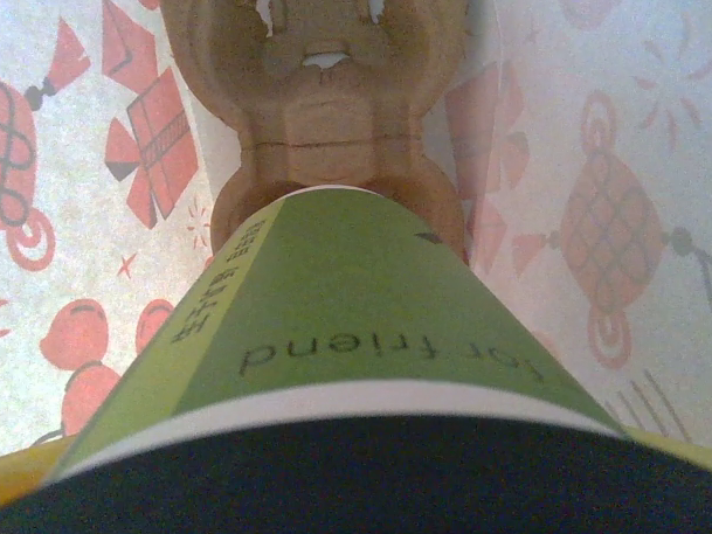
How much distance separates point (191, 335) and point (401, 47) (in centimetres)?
16.7

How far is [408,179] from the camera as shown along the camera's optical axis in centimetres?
18.7

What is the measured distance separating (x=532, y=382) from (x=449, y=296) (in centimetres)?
1.8

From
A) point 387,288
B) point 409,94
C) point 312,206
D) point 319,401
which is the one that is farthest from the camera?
point 409,94

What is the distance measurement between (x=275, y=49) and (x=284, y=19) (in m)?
0.014

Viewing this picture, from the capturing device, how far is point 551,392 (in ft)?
0.167

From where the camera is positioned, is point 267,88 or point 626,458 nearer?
point 626,458

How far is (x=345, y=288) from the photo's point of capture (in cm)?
6.2

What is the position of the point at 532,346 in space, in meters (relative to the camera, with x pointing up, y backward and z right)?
(-0.011, -0.062, 0.024)

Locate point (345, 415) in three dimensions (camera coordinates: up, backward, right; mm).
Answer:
(-13, -41, -1)

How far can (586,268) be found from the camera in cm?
15.7

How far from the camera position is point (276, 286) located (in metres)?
0.064

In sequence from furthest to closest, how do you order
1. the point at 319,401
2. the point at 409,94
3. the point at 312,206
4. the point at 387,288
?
the point at 409,94, the point at 312,206, the point at 387,288, the point at 319,401

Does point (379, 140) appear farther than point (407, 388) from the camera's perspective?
Yes

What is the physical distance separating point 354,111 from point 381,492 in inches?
6.39

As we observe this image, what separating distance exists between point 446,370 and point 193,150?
205 mm

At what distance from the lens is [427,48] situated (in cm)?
18.0

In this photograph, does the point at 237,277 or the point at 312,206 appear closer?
the point at 237,277

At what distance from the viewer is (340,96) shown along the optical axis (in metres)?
0.178

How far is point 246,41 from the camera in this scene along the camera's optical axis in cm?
18.5

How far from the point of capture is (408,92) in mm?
183

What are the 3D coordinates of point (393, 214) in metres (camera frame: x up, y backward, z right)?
(0.011, -0.096, 0.008)
